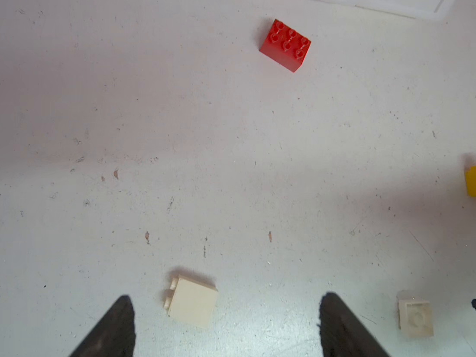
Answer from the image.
Hey, how wide's the larger cream plastic brick, in meters? Roughly is fine.
=> 0.04
